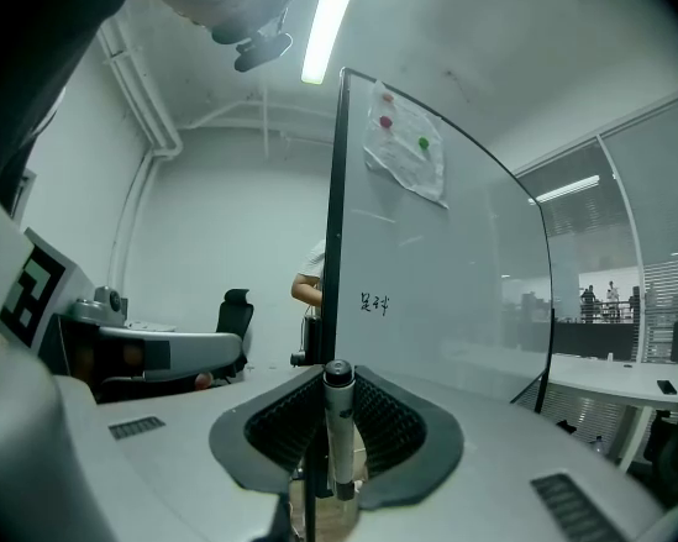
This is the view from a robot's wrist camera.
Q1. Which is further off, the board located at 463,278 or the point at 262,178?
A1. The point at 262,178.

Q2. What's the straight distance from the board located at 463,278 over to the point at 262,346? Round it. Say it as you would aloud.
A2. Two hundred twelve centimetres.

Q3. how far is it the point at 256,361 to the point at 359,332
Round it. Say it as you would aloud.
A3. Two hundred thirteen centimetres.

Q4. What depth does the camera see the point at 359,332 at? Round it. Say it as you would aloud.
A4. Twenty-five centimetres.

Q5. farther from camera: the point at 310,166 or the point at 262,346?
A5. The point at 310,166.

